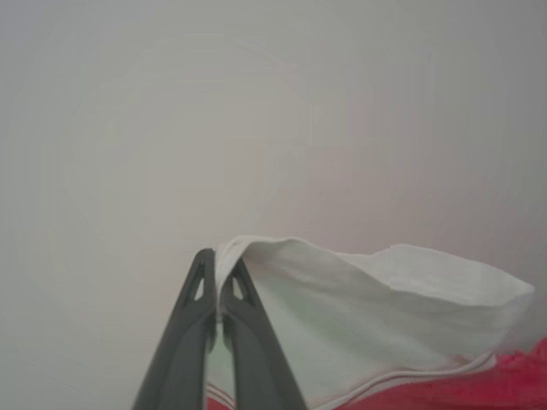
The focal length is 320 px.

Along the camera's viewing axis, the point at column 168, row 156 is 0.314 m out.
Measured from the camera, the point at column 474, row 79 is 0.339 m away.
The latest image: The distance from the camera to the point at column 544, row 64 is 0.353 m.
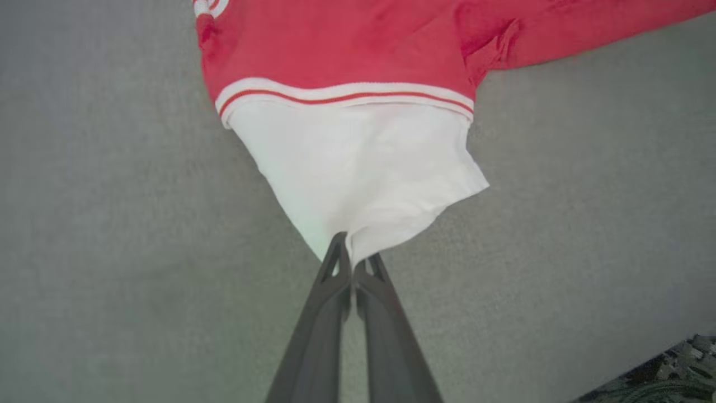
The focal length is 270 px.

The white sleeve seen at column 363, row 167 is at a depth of 0.154 m.
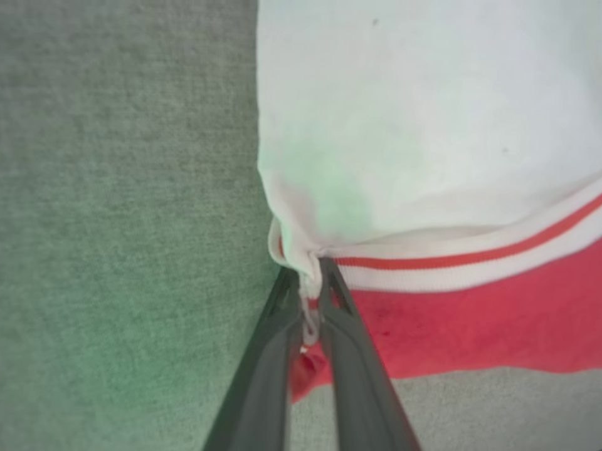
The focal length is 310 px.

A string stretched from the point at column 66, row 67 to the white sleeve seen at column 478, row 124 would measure 0.106 m.
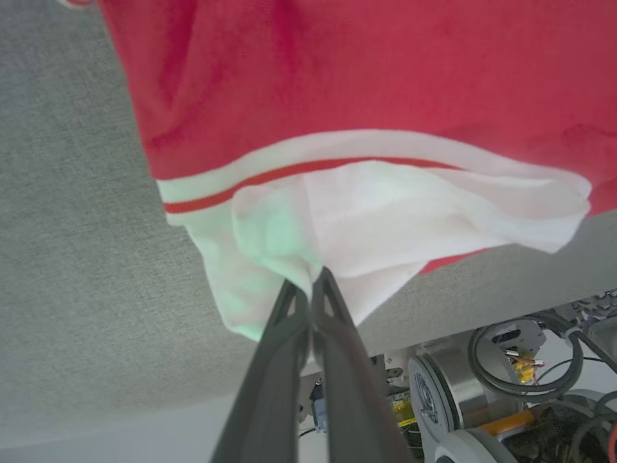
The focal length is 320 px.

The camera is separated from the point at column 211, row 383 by 0.214 m.
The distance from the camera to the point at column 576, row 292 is 0.251 m.
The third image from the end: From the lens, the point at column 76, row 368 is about 0.154 m away.
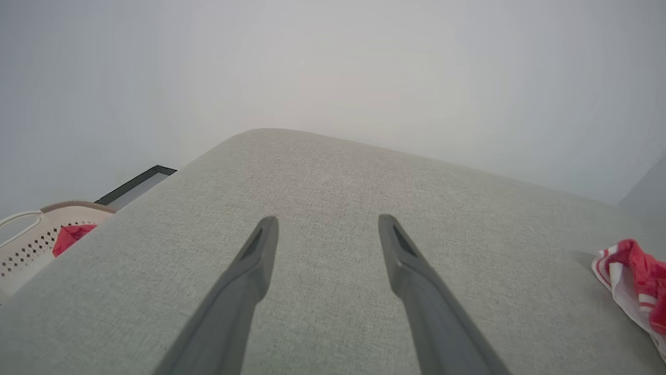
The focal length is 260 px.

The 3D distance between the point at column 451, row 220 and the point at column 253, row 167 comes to 0.262 m.
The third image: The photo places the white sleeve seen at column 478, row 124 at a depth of 0.089 m.
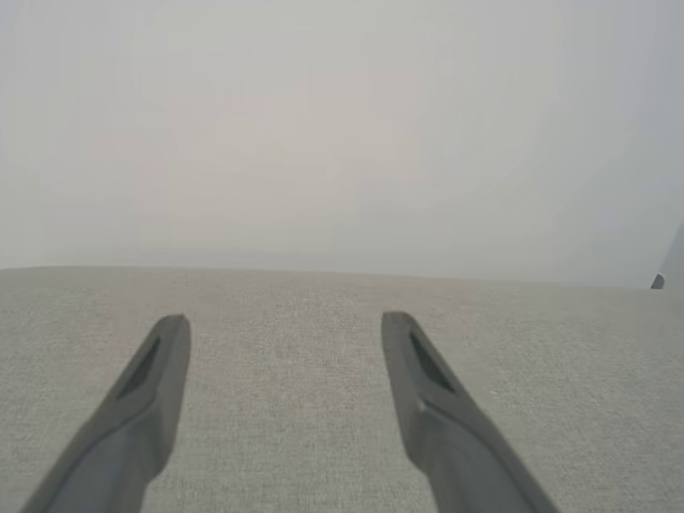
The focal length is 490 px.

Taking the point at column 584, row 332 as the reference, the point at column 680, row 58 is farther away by 0.220 m.
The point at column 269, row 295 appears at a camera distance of 0.408 m.
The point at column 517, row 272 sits 0.723 m from the camera.
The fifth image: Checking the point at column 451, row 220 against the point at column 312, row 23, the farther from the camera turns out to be the point at column 312, row 23.
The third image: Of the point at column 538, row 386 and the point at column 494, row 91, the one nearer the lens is the point at column 494, row 91.
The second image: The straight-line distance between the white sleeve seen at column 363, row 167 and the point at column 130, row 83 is 0.184 m.
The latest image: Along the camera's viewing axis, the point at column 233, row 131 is 0.589 m out.
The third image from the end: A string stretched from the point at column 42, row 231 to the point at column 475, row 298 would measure 0.260 m.
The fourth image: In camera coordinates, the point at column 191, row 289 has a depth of 0.169 m.
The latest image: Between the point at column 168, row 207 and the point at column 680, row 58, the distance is 0.648 m.
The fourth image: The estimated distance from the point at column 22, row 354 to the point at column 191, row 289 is 0.102 m.
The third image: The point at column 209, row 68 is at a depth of 0.074 m.
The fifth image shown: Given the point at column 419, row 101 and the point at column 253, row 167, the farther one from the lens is the point at column 419, row 101.
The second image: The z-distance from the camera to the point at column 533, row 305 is 0.186 m.
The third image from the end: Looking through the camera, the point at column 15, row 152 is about 0.124 m away.
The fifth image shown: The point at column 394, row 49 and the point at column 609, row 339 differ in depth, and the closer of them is the point at column 609, row 339.
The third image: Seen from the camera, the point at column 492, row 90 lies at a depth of 0.087 m.
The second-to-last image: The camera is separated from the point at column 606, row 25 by 0.433 m.
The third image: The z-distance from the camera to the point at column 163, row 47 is 0.071 m.
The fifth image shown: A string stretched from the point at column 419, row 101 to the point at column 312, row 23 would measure 0.295 m.
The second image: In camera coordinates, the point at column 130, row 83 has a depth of 0.189 m.
